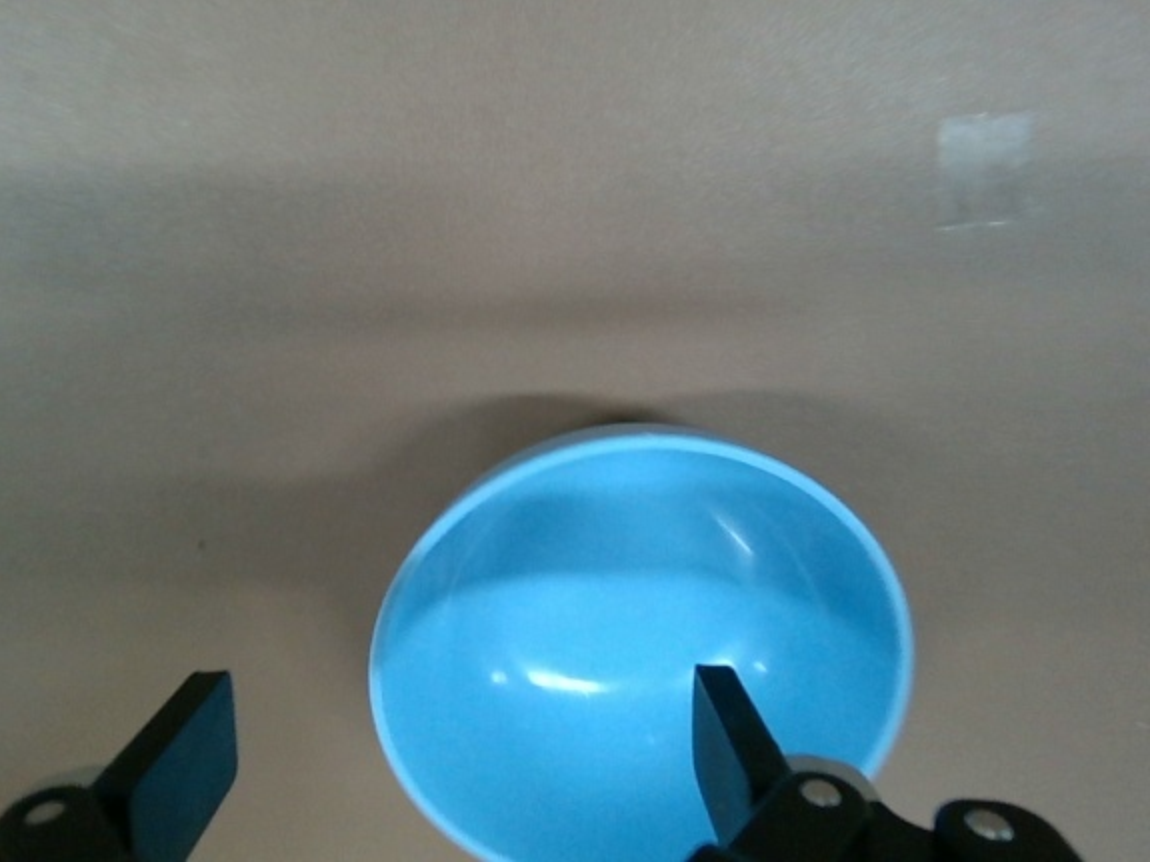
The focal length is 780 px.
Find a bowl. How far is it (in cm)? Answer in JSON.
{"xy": [641, 643], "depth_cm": 24.1}
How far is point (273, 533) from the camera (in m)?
0.240
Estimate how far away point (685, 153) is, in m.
0.208
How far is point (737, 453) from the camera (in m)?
0.178
